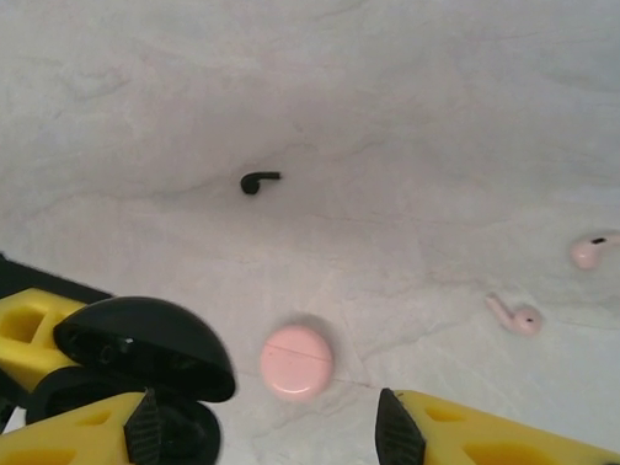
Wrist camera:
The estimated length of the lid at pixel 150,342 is 1.6 inches.
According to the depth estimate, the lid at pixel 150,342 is 4.5 inches from the camera.
